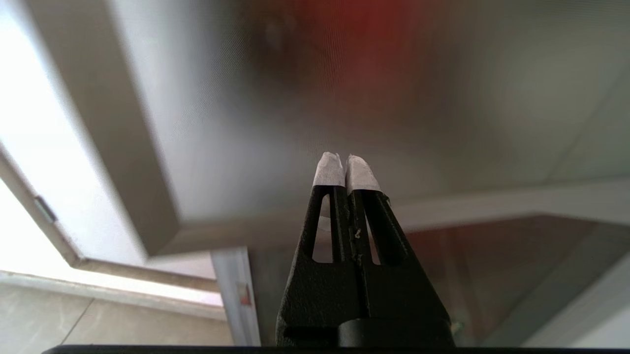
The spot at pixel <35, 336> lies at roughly 108.6 cm from the camera.
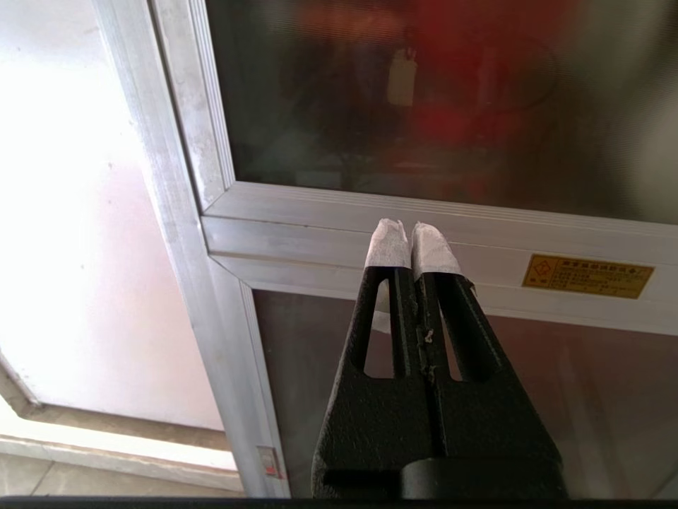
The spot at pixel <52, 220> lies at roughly 72.8 cm from the camera.
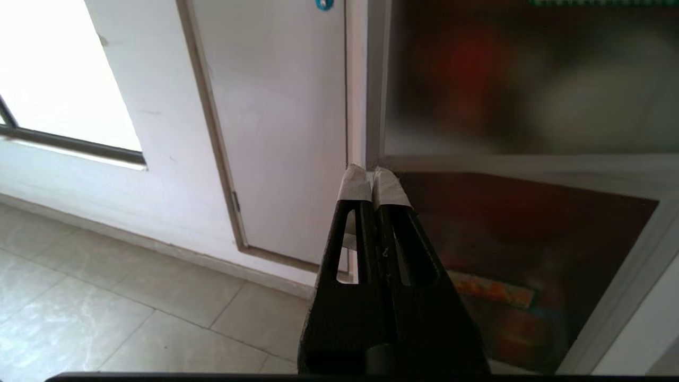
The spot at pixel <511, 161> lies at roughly 62.8 cm from the camera.
